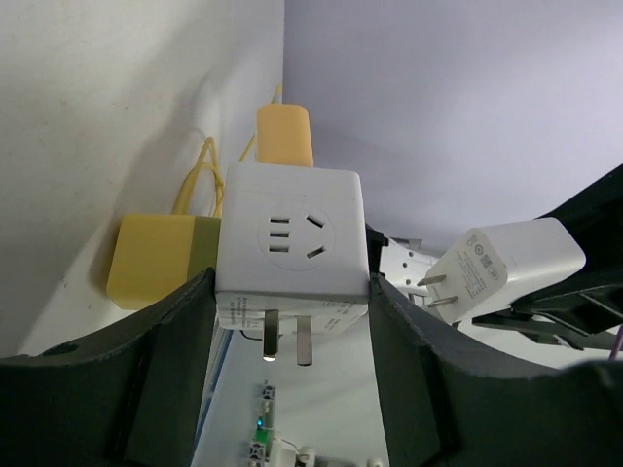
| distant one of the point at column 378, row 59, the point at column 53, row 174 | the point at column 378, row 59 |
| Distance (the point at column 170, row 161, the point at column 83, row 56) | 8.6 centimetres |
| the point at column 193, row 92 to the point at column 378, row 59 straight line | 43.4 centimetres |
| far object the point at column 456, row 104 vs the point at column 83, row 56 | the point at column 456, row 104 |
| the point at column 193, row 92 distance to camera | 23.4 centimetres |
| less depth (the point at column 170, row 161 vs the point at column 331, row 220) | the point at column 331, row 220 |
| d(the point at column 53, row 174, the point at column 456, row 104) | 61.7 centimetres |
